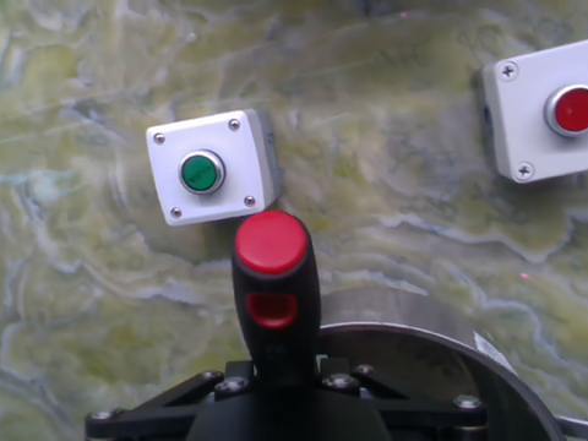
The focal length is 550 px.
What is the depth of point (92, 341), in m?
0.49
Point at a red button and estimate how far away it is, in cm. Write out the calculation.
Location: (577, 99)
Opposite edges: (575, 87), (575, 134)
Span in pixels = 134 - 87 = 47 px
Physical span ≈ 2.6 cm
Distance = focal length * physical span / span in pixels = 550 * 2.6 / 47 = 30.4 cm
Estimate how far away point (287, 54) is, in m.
0.42
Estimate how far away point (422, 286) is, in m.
0.44
